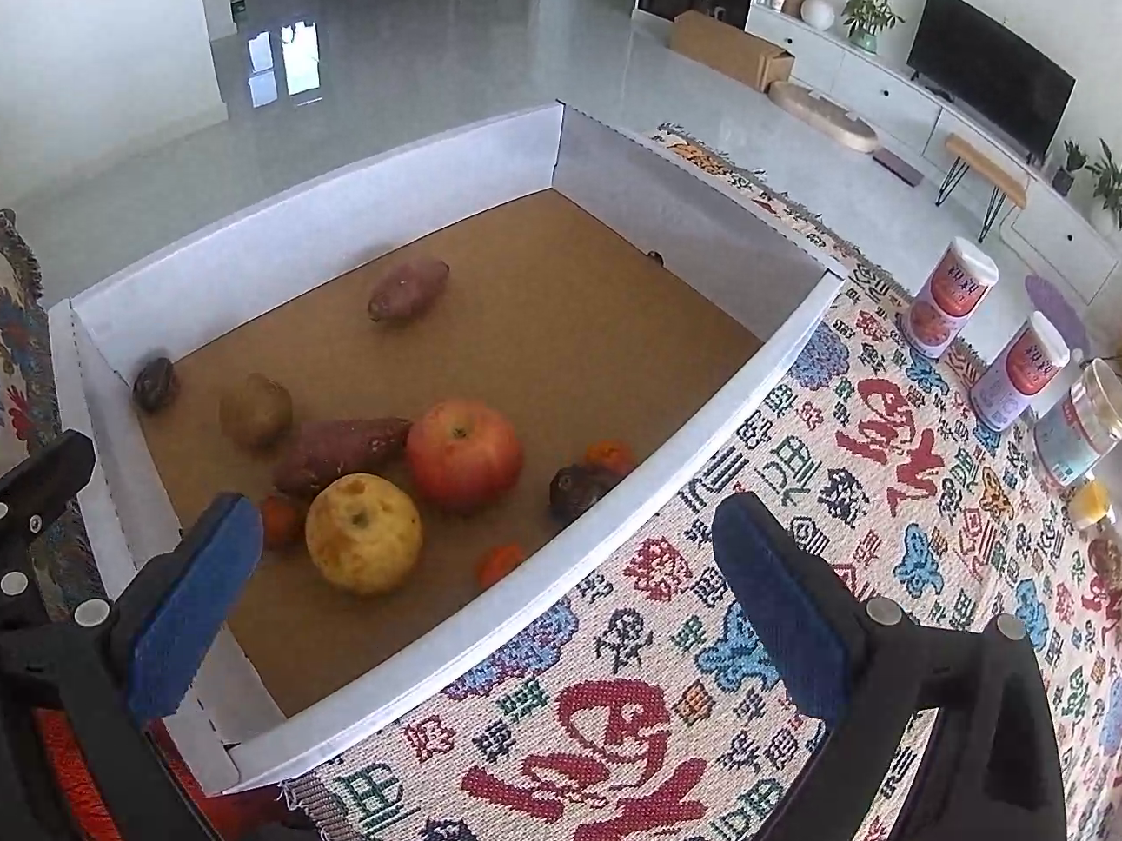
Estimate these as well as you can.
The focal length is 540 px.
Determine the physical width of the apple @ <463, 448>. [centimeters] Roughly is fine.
Approximately 6 centimeters

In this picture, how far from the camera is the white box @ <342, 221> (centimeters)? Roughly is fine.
Approximately 40 centimeters

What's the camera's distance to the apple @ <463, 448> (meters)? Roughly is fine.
Approximately 0.28 meters

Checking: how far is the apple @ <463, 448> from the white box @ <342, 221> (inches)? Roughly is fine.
Approximately 9 inches

